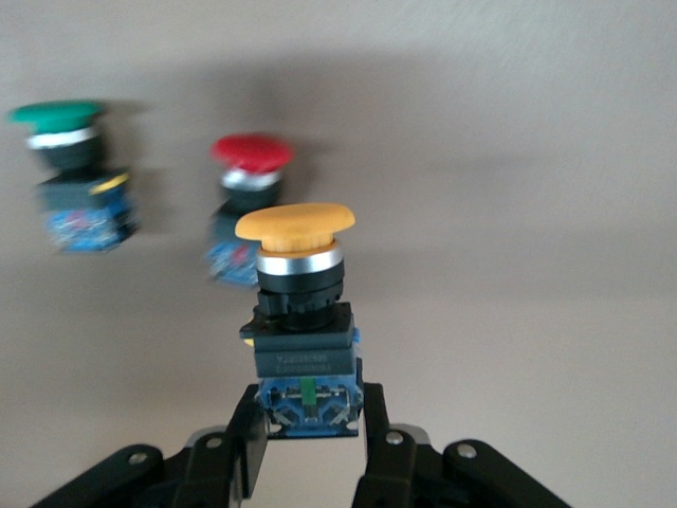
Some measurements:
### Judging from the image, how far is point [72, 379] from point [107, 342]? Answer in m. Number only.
0.055

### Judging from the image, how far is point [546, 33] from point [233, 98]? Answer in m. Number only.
0.157

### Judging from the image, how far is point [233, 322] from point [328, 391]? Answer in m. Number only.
0.156

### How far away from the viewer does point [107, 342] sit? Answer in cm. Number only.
29.8

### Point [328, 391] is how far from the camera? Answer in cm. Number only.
14.1

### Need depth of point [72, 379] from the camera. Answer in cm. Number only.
31.8

